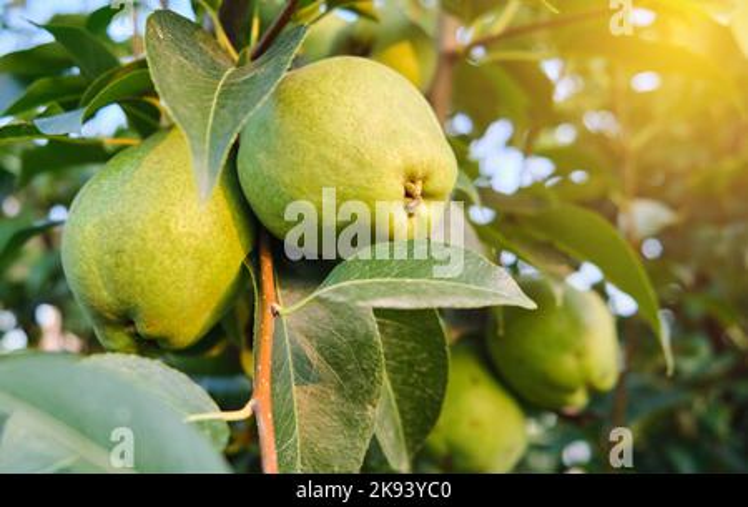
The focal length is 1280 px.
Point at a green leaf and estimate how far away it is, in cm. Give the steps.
Location: (418, 280)
Edges: (281, 310), (521, 290)
Size in the image = √((521 − 281)² + (310 − 290)²) = 241 px
Actual size ≈ 8.0 cm
Distance from the camera = focal length × actual size ÷ size in the image = 1280 × 8.0 ÷ 241 = 42.5 cm
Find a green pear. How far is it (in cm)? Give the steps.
Location: (155, 248)
Edges: (140, 346), (172, 130)
Size in the image = √((172 − 140)² + (346 − 130)²) = 218 px
Actual size ≈ 8.1 cm
Distance from the camera = focal length × actual size ÷ size in the image = 1280 × 8.1 ÷ 218 = 47.6 cm
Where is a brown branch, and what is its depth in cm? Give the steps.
Location: (265, 358)
Edges: (263, 228), (266, 472)
Size in the image = √((266 − 263)² + (472 − 228)²) = 244 px
Actual size ≈ 8.4 cm
Distance from the camera = focal length × actual size ÷ size in the image = 1280 × 8.4 ÷ 244 = 44.1 cm
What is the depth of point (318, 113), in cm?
46.6
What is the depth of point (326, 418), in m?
0.462
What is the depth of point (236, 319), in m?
0.589
